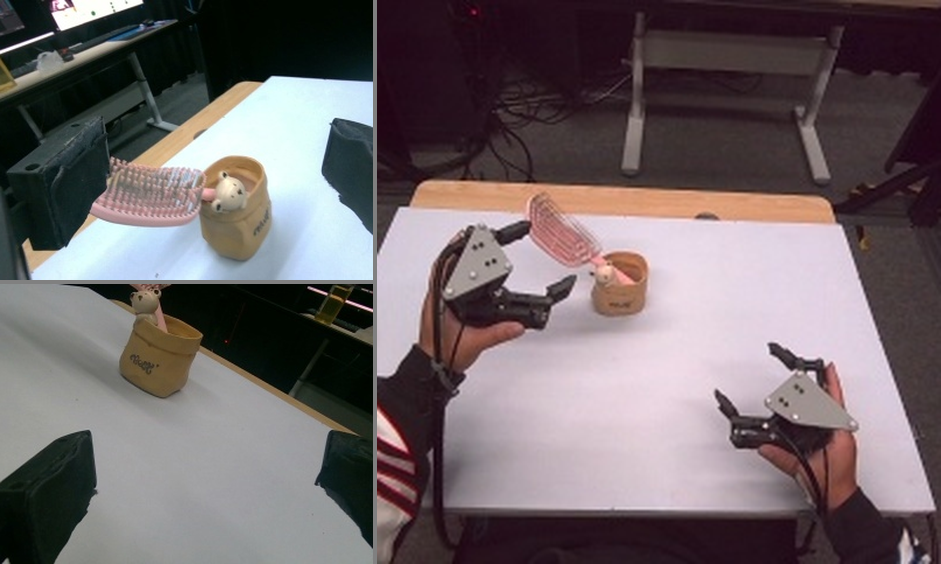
Question: Work out how far the pink hairbrush at x=152, y=195 is from the camera's viewpoint.
Answer: 7.2 inches

Question: What's the distance from my viewpoint to the tan sack-shaped pot at x=238, y=213?
Answer: 8.9 inches

Question: Next: depth of pixel x=20, y=62 minus depth of pixel x=272, y=227.
Answer: 42.4 inches

Question: What is the distance between the camera and pixel x=323, y=71?
Answer: 43.3 inches

Question: How far away from the viewer does pixel x=292, y=87 sit?
Answer: 21.3 inches

Question: Depth of pixel x=227, y=170 from the viewer?
Answer: 11.3 inches

